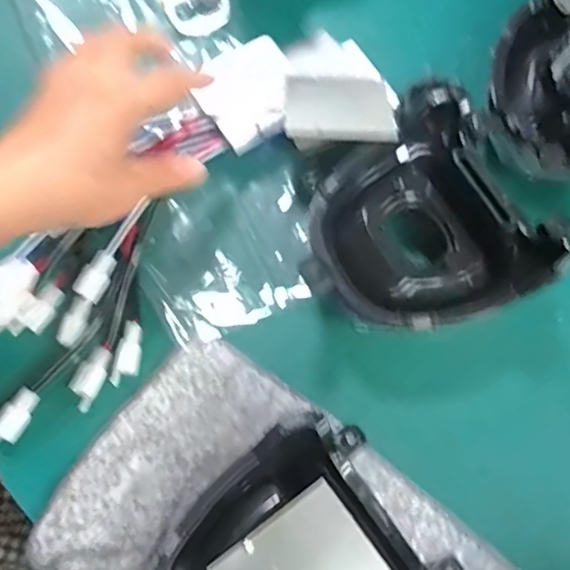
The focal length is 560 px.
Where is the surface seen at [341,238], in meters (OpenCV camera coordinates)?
(0.034, -0.028, 0.345)

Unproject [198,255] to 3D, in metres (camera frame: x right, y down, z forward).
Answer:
(-0.055, -0.018, 0.357)

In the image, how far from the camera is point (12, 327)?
0.326 meters

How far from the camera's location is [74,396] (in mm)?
323

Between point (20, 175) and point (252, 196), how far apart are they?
0.152m

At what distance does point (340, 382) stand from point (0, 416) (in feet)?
0.650

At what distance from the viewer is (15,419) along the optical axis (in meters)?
0.312

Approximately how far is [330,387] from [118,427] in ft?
0.420

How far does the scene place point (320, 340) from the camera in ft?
1.132

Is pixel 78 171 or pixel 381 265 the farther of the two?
pixel 381 265

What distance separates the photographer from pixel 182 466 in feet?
0.995

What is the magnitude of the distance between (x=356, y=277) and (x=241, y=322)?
0.076 meters

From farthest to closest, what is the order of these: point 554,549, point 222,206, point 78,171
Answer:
point 222,206
point 554,549
point 78,171

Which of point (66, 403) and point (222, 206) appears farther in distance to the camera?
point (222, 206)

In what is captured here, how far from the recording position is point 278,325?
34.5 cm

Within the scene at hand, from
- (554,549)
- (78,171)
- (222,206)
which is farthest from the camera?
(222,206)

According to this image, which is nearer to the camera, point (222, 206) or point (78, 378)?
point (78, 378)

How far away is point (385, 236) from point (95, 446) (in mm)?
213

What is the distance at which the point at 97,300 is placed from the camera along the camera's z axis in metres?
0.335

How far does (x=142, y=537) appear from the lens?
0.942ft

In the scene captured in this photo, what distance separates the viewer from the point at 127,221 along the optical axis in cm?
34.7

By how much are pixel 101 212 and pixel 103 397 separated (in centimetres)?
10.9

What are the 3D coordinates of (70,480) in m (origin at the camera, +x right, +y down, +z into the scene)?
(-0.119, 0.109, 0.302)
